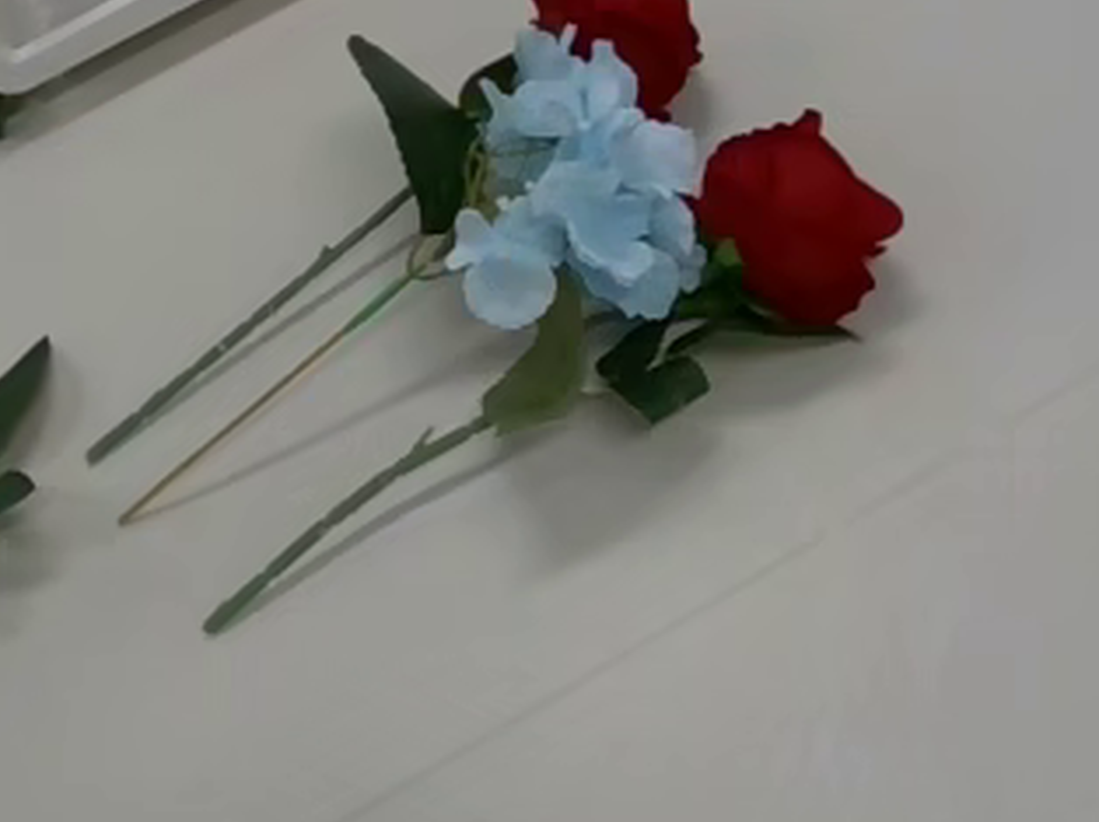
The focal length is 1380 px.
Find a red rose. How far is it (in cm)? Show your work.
Location: (803, 232)
Opposite edges: (732, 141), (863, 296)
Size in the image = √((863 - 732)² + (296 - 141)²) = 203 px
Real size ≈ 7.8 cm
Depth = focal length · real size / size in the image = 1380 · 7.8 / 203 = 53.0 cm
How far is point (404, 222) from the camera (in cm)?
64.6
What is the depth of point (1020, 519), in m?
0.47
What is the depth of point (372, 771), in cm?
47.9
